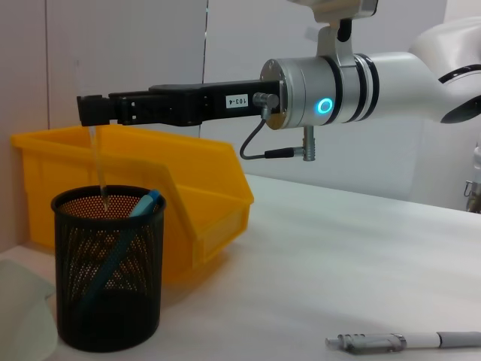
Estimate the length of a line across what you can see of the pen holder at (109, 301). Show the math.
Physical size ≈ 7.5 cm
Edge pixels: (55, 268), (161, 268)
Size in the image = 161 − 55 = 106 px
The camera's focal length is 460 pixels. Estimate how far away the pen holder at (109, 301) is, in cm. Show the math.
Depth = focal length × physical size ÷ size in the image = 460 × 7.5 ÷ 106 = 32.5 cm
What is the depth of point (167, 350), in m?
0.345
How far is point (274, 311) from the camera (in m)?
0.411
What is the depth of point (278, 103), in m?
0.349
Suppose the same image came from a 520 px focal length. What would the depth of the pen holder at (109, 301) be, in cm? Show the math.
Depth = focal length × physical size ÷ size in the image = 520 × 7.5 ÷ 106 = 36.8 cm
